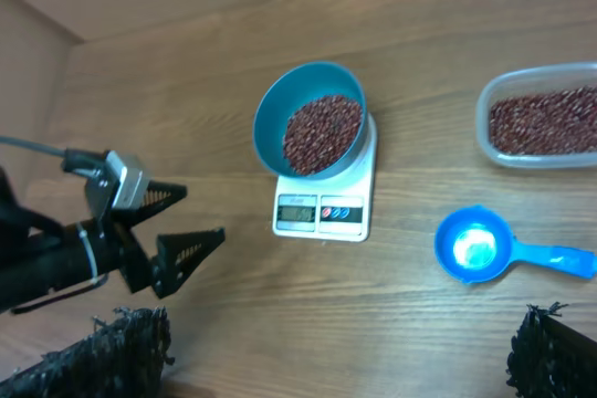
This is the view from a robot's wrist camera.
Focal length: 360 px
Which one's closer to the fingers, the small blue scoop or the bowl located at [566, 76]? The small blue scoop
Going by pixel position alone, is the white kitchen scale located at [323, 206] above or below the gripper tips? Above
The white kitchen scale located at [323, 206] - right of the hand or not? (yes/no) No
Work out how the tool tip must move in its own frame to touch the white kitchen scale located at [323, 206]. Left: 3.7 centimeters; down: 16.0 centimeters; forward: 40.5 centimeters
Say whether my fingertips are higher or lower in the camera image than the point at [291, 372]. Higher
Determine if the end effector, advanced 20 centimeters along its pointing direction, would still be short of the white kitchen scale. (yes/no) Yes
